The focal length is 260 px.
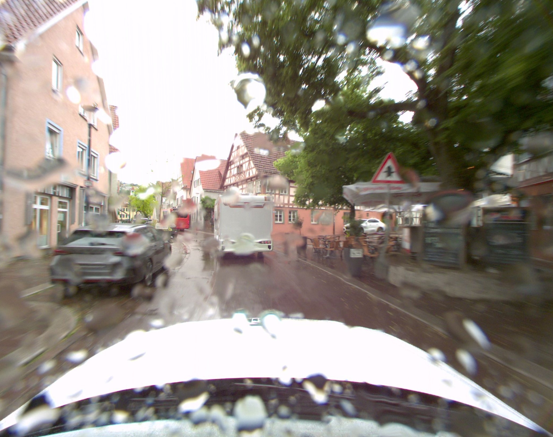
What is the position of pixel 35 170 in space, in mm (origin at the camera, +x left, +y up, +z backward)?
(8612, 1713, -8545)

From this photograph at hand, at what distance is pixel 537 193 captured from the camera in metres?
10.9

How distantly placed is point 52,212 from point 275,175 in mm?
16580

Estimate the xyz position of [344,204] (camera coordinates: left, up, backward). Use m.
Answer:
(-3.75, 0.78, -15.02)

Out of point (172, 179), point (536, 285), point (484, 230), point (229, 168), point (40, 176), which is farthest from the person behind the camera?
point (229, 168)

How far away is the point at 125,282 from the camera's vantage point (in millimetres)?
4820

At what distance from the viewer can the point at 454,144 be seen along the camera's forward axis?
667 centimetres

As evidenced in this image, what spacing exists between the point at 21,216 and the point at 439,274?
39.2 feet

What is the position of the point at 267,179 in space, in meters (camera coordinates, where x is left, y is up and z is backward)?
(0.93, 3.43, -23.20)

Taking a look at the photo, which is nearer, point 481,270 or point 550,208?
point 481,270

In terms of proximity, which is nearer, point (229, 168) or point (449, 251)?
point (449, 251)

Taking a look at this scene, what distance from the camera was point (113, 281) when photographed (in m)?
4.74

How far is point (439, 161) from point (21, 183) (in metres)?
12.4

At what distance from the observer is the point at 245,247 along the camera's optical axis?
10262mm

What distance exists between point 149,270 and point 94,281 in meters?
1.32

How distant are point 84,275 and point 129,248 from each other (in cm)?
91

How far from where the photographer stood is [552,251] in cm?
1008

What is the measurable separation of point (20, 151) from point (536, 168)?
61.5 ft

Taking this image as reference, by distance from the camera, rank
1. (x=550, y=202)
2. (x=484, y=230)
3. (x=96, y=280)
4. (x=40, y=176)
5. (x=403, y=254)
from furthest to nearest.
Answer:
(x=550, y=202) > (x=40, y=176) > (x=403, y=254) > (x=484, y=230) > (x=96, y=280)

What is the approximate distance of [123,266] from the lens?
4.86m

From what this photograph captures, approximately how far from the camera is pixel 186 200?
4880 centimetres

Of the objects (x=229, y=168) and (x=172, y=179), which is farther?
(x=229, y=168)

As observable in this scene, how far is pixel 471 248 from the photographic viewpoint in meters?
6.50
